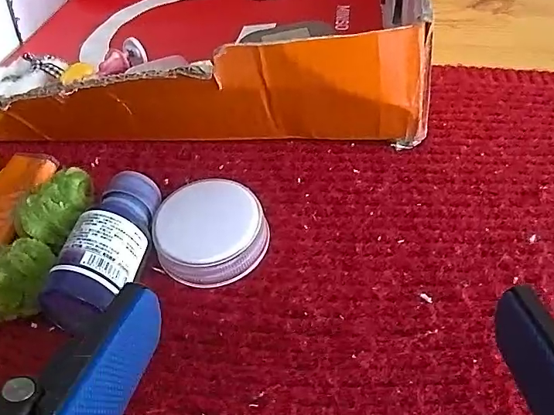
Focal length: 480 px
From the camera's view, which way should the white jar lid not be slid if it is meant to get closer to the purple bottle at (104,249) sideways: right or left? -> Right.
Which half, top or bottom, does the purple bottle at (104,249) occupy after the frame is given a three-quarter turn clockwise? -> Bottom.
